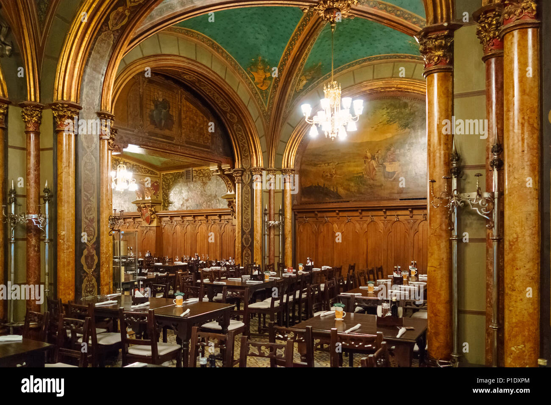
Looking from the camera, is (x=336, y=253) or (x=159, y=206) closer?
(x=336, y=253)

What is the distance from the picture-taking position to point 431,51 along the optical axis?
439 centimetres

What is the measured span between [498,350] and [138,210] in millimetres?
16752

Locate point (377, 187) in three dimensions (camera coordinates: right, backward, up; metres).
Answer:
(3.22, -13.75, 0.49)

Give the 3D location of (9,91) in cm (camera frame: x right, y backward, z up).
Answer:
(-411, -671, 171)

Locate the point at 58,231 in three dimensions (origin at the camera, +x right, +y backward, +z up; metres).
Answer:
(-3.35, -6.70, -0.45)

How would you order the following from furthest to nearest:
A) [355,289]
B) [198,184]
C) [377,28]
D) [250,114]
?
[198,184]
[250,114]
[377,28]
[355,289]

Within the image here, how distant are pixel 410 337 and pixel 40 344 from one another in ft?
11.6

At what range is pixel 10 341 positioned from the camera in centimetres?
407

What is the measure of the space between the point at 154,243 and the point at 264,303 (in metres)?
10.9

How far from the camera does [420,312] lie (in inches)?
297

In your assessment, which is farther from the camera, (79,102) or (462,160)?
(79,102)

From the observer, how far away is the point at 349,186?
46.8ft

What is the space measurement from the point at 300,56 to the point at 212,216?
7.32 metres

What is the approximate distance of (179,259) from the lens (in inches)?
683

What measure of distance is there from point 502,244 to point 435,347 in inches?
47.7

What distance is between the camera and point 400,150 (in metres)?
13.4

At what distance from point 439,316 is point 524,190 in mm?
1533

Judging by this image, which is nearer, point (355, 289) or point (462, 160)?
point (462, 160)

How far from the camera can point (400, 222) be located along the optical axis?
1327 centimetres

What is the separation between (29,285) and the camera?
6.69 m

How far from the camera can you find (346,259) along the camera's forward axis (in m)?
14.2
